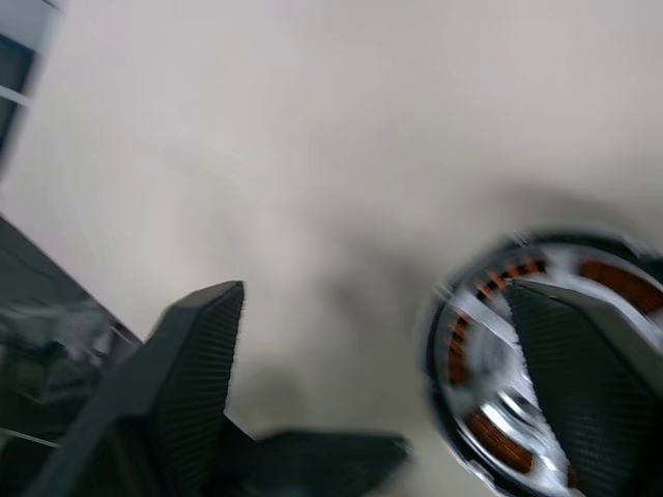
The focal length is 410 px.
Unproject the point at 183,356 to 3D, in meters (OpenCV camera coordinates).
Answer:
(-0.022, 0.017, 0.065)

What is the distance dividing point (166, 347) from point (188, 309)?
0.011 metres

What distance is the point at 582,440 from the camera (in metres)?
0.070

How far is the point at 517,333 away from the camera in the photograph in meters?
0.093

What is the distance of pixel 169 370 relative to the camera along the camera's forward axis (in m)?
0.062

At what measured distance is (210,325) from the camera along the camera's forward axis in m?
0.076

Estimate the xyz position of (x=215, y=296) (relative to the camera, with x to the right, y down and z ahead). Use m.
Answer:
(-0.023, 0.010, 0.085)

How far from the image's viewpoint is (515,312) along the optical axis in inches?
3.74

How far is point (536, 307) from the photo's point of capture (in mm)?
87

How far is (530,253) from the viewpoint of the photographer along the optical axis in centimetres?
12.4

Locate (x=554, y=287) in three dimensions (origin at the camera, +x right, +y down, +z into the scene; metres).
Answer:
(0.054, 0.009, 0.094)

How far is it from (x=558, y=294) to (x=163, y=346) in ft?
0.256

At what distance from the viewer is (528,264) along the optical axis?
0.124m

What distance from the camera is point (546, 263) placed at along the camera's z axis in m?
0.121
